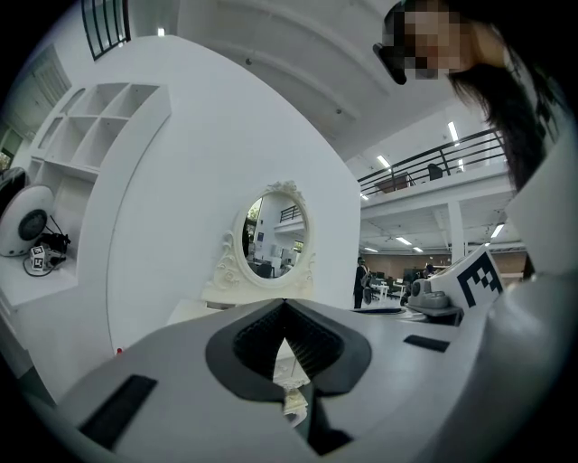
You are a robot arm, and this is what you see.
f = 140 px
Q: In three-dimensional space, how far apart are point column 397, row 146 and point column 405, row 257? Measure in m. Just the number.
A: 4.76
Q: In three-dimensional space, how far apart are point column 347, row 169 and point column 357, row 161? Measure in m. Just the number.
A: 4.53
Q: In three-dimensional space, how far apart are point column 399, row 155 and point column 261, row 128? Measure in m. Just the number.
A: 5.51
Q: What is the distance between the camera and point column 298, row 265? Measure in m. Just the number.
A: 0.91
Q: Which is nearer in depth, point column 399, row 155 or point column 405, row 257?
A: point column 399, row 155
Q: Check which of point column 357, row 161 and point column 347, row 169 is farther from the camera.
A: point column 357, row 161
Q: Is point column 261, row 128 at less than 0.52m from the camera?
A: No
